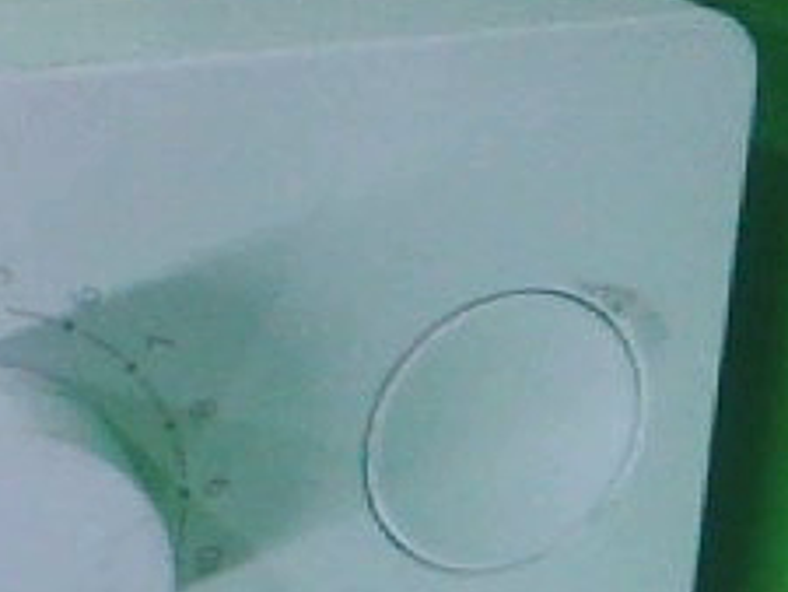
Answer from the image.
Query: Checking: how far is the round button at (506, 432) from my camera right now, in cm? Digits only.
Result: 19.5
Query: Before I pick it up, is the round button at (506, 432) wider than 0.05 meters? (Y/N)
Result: N.
